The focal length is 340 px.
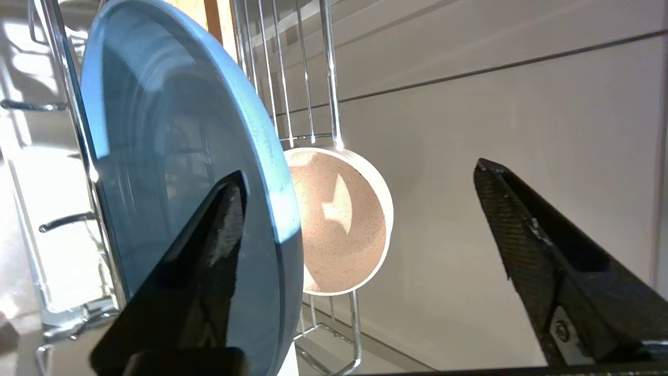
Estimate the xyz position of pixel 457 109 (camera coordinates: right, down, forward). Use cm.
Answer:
(11.6, -7.8, 31.8)

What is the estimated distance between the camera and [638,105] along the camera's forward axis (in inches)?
8.96

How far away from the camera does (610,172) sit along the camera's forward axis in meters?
0.244

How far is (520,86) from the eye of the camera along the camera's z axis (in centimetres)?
27.6

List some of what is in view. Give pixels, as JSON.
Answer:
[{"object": "cream bowl", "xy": [340, 219]}, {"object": "light-blue plate", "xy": [173, 156]}]

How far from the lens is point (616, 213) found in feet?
0.803

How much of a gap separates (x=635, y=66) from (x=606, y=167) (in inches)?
2.72

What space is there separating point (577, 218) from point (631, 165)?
5.1 centimetres

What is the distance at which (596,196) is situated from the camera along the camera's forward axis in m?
0.252

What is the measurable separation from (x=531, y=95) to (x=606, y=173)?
8.0 cm

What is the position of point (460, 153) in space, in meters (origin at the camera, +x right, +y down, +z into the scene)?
(0.121, -0.037, 0.324)

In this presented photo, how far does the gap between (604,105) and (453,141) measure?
0.118 metres

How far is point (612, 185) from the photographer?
0.800 feet

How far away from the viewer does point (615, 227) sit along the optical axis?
0.809 ft

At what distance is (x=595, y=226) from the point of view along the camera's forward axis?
0.255 m
